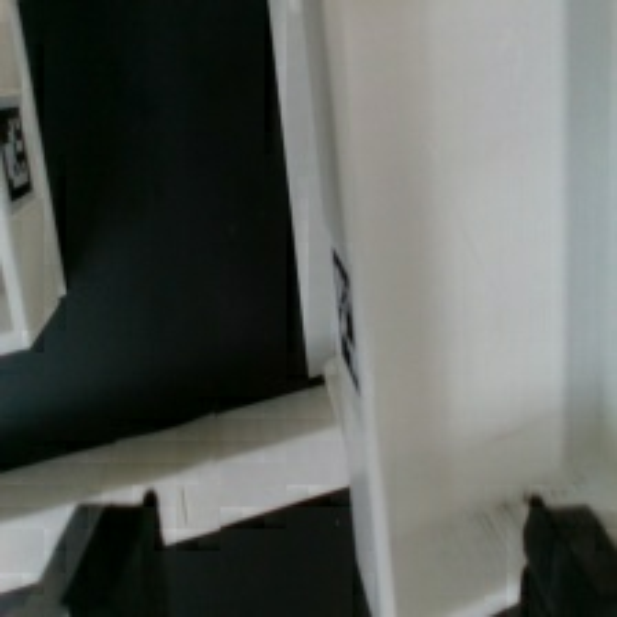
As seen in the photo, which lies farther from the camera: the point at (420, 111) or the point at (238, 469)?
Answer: the point at (238, 469)
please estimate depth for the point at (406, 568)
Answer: 15.2 cm
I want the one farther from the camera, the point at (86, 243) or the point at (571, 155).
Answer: the point at (86, 243)
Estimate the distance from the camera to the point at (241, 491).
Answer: 21.0 cm
